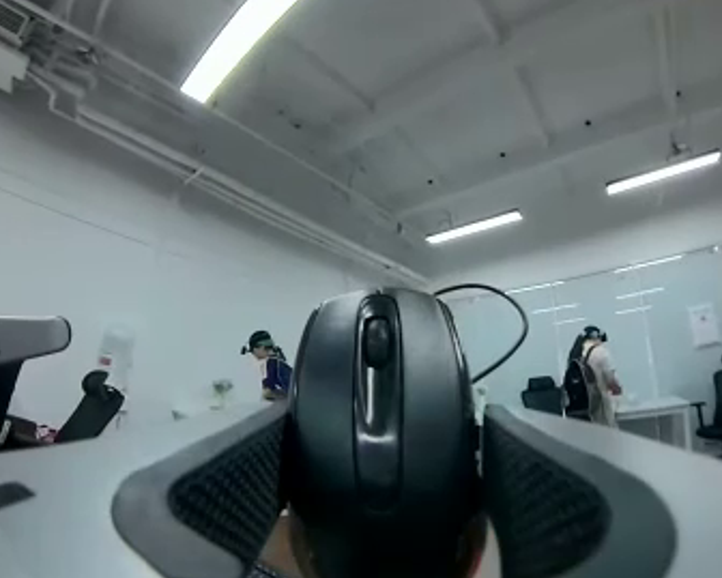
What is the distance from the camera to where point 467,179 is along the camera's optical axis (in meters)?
4.072

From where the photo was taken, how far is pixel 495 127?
325.5 centimetres

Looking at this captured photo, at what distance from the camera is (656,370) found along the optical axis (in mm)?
2865

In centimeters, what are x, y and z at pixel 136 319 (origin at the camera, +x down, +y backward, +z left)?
(30.5, -261.3, 198.7)

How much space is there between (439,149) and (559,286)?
8.018 feet

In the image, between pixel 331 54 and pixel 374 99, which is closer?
pixel 331 54

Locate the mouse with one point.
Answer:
[385, 450]

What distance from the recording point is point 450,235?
388.1 cm

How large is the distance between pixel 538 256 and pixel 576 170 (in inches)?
51.76

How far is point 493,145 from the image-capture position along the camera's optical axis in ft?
11.638

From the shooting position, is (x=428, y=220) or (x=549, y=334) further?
(x=428, y=220)

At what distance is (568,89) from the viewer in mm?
2568

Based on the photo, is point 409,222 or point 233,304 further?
point 409,222

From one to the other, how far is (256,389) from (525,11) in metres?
4.452

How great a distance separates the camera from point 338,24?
224.9cm

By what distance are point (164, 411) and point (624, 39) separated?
5357 millimetres

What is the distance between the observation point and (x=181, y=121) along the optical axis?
284.6 cm

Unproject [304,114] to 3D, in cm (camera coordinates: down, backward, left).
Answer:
(-194.7, -332.6, 66.9)
